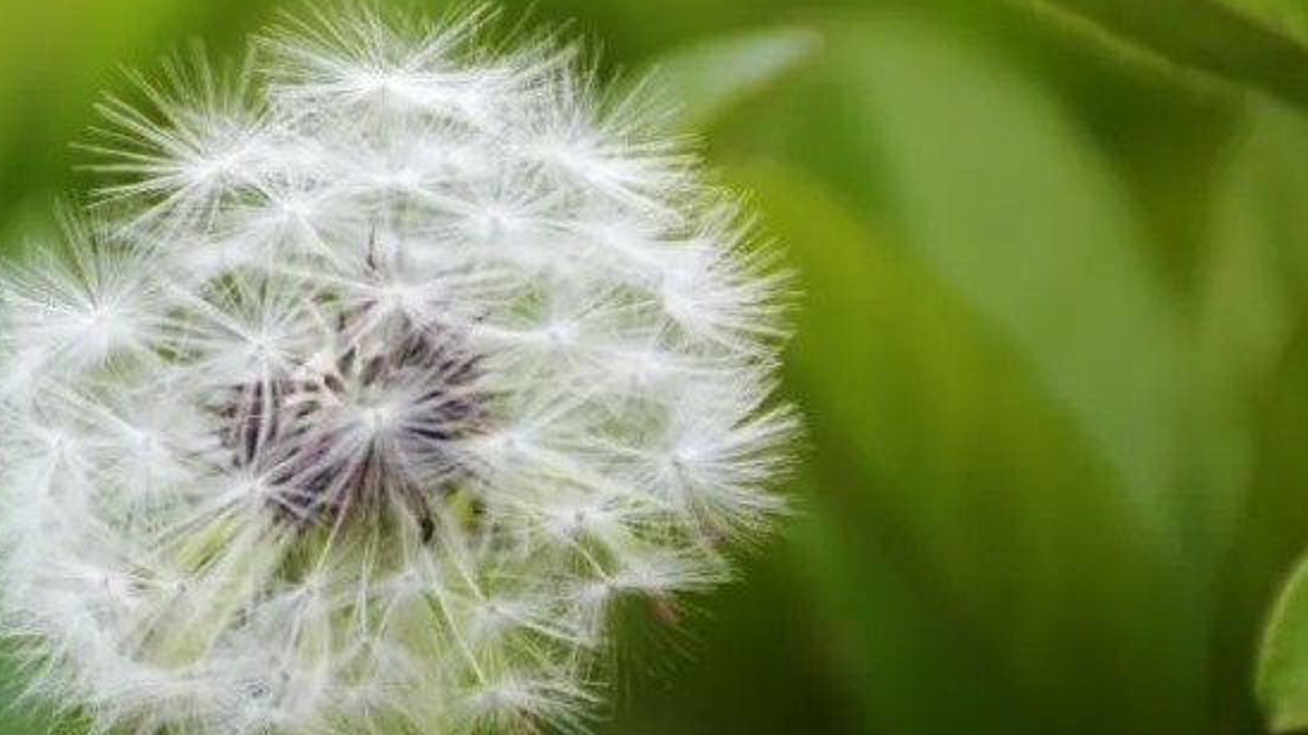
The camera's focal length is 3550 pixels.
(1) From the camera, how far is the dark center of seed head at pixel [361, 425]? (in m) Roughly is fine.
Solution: 0.18 m
